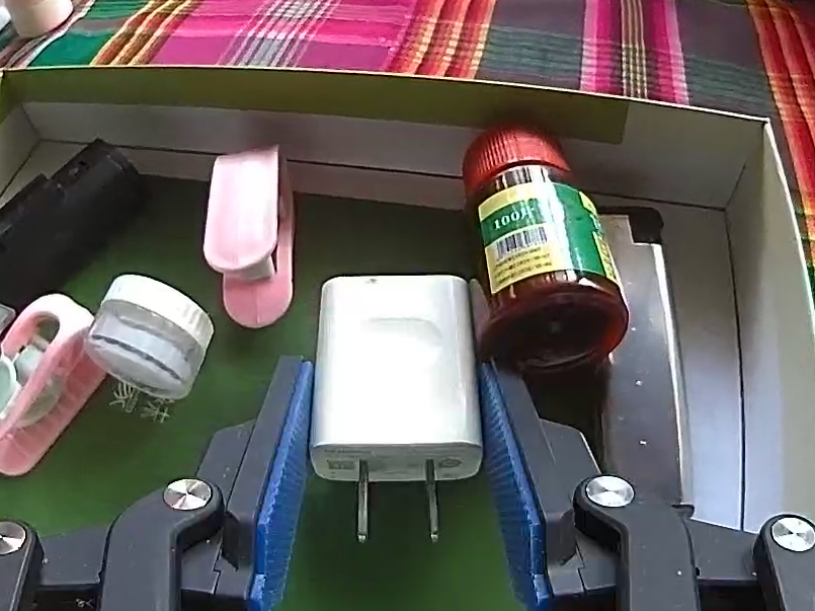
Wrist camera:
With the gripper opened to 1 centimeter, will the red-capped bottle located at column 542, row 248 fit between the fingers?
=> nope
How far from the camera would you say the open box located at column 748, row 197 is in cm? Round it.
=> 14
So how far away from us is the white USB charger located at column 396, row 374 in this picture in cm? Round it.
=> 12
